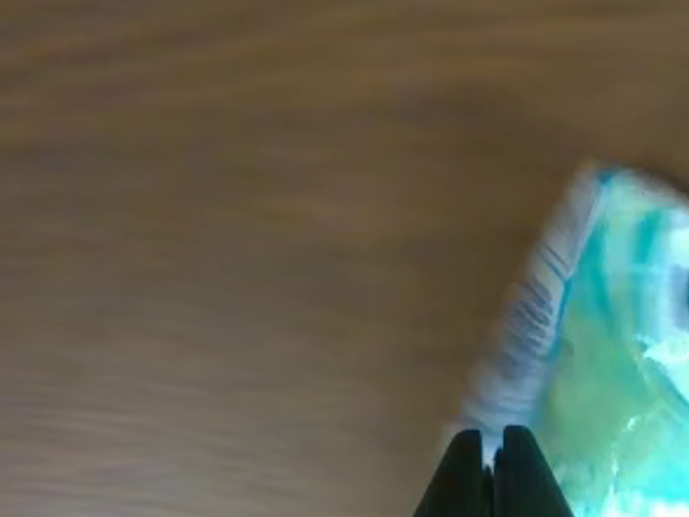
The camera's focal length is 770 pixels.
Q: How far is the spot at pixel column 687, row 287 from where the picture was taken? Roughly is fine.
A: approx. 0.09 metres
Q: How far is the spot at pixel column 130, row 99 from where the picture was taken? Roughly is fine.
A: approx. 0.15 metres
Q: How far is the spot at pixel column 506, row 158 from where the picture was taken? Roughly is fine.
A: approx. 0.13 metres
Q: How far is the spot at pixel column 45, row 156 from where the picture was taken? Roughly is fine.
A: approx. 0.16 metres
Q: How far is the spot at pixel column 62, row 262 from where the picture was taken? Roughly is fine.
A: approx. 0.16 metres
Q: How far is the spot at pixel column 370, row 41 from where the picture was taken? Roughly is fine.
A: approx. 0.14 metres
